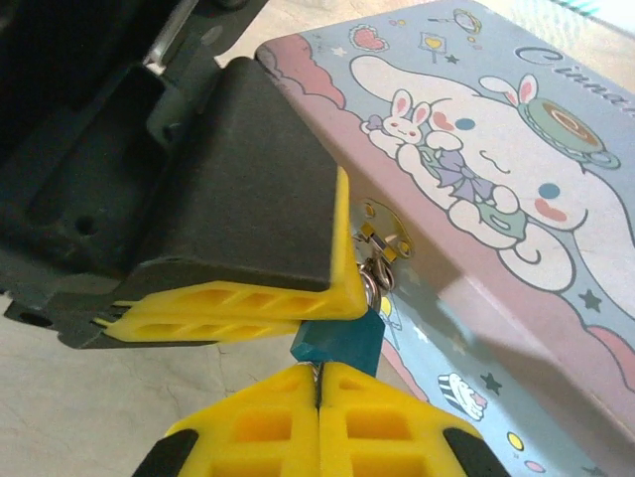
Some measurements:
Horizontally, the gripper falls on this side of the small silvery metal hasp in the photo: left
the on-screen vertical direction for getting the thin silvery shackle to the small silvery metal hasp is up
